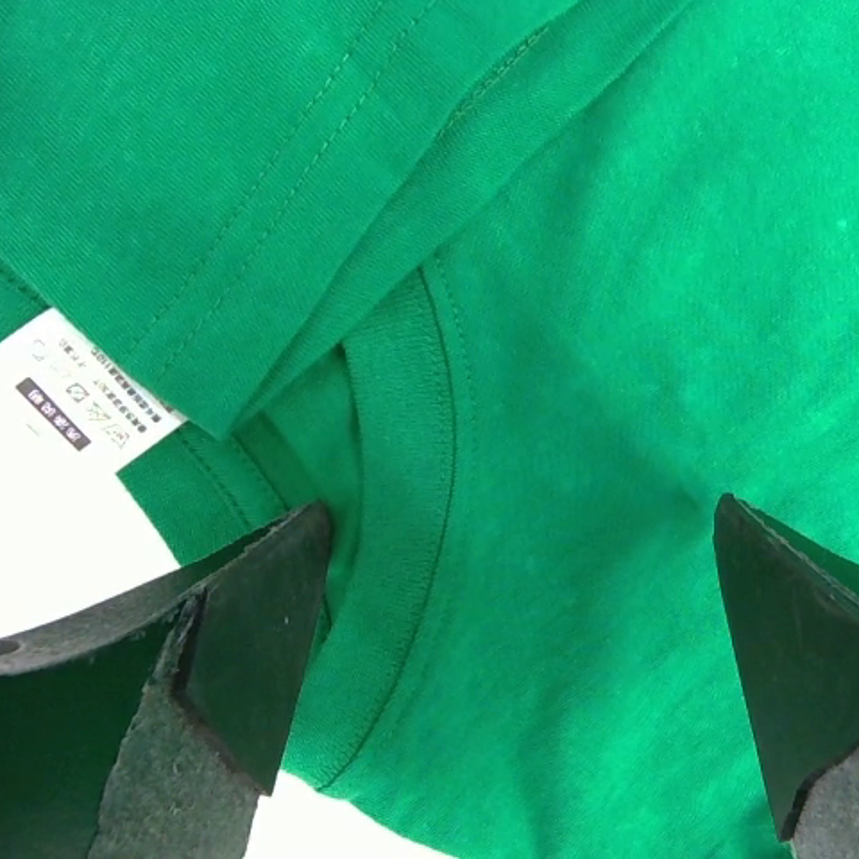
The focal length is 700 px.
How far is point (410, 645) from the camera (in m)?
0.154
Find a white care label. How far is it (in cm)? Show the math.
Pixel: (74, 398)
Edges: (6, 339), (142, 453)
Apparent span = sqrt((142 - 6)^2 + (453 - 339)^2) = 177 px
Real span ≈ 3.4 cm
Distance from the camera = focal length * real span / apparent span = 700 * 3.4 / 177 = 13.4 cm
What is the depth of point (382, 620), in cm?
15.2
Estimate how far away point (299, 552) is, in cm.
12.9
